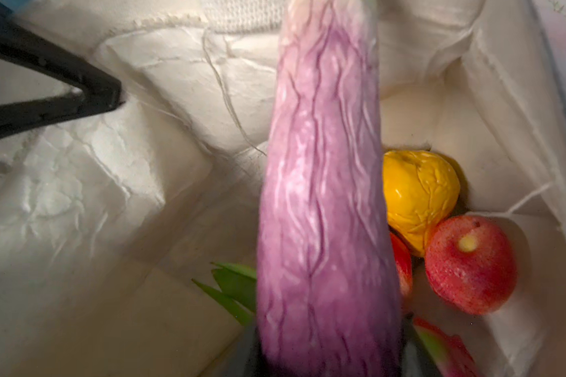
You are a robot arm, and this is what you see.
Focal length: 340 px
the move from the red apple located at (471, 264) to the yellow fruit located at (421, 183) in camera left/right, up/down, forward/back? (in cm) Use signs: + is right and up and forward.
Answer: (-2.7, 4.7, 2.1)
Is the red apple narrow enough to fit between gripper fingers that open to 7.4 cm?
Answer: yes
